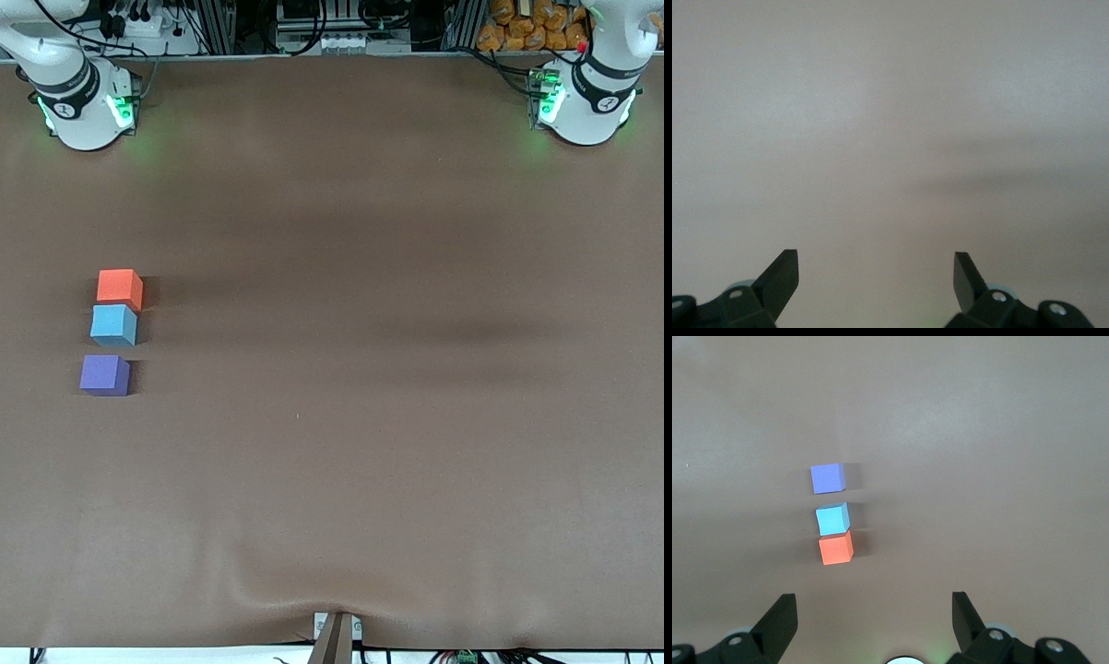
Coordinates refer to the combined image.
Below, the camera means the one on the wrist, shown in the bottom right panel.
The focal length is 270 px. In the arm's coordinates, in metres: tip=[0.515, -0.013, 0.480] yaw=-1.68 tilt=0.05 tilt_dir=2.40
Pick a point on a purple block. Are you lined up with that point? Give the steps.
Purple block: at (827, 479)
Where the gripper would land: (891, 494)
Error right in the image ≈ -0.138 m
Error up in the image ≈ 0.044 m
Image right, in the arm's axes = (cos(yaw), sin(yaw)) = (cos(-1.68), sin(-1.68)) = (-0.109, -0.994)
Image up, in the arm's axes = (-sin(yaw), cos(yaw)) = (0.994, -0.109)
Move = error right × image right + error up × image up = -0.138 × (-0.109, -0.994) + 0.044 × (0.994, -0.109) = (0.059, 0.132) m
Target = tip + move = (0.515, -0.013) + (0.059, 0.132) = (0.574, 0.119) m
Distance to move = √(0.059² + 0.132²) = 0.145 m
Lined up (within 0.02 m)? 0.145 ≥ 0.02, so no
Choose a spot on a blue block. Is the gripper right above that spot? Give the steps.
Blue block: at (833, 518)
Where the gripper would land: (891, 494)
Error right in the image ≈ -0.128 m
Error up in the image ≈ -0.043 m
Image right, in the arm's axes = (cos(yaw), sin(yaw)) = (cos(-1.68), sin(-1.68)) = (-0.109, -0.994)
Image up, in the arm's axes = (-sin(yaw), cos(yaw)) = (0.994, -0.109)
Move = error right × image right + error up × image up = -0.128 × (-0.109, -0.994) + (-0.043) × (0.994, -0.109) = (-0.029, 0.132) m
Target = tip + move = (0.515, -0.013) + (-0.029, 0.132) = (0.486, 0.119) m
Distance to move = √((-0.029)² + 0.132²) = 0.135 m
Lined up (within 0.02 m)? 0.135 ≥ 0.02, so no
